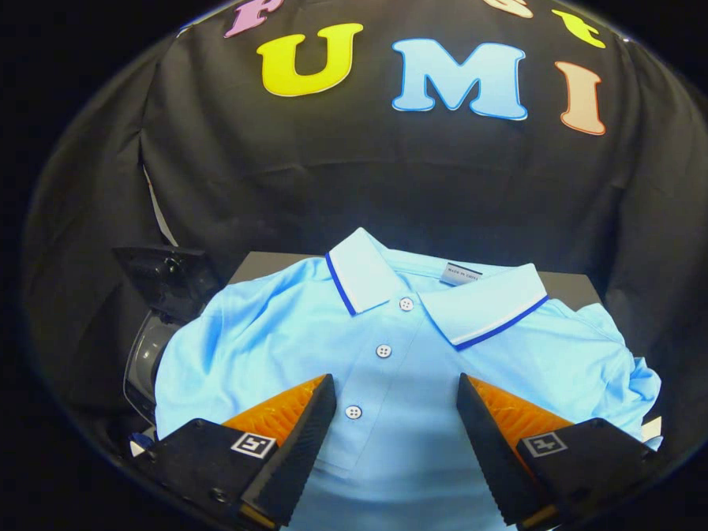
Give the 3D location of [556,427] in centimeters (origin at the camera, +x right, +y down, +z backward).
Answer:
(7.8, 7.6, -5.9)

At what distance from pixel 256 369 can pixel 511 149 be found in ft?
2.65

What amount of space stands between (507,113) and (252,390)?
2.757ft

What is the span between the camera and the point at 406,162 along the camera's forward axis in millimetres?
709

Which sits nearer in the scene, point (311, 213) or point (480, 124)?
point (480, 124)

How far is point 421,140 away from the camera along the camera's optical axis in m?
0.65

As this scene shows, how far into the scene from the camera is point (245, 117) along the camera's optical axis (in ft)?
2.19

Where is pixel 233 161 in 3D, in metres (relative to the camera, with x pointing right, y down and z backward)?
(-0.435, -0.412, -0.762)

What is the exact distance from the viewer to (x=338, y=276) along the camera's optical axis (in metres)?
0.22

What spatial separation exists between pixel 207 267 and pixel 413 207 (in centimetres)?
65.1

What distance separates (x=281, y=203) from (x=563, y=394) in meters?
0.93

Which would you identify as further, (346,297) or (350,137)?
(350,137)

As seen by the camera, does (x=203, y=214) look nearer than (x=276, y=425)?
No

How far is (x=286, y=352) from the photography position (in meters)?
0.17

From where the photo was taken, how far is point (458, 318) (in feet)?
0.54

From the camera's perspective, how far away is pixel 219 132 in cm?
68.8

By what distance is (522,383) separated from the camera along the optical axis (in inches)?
4.76
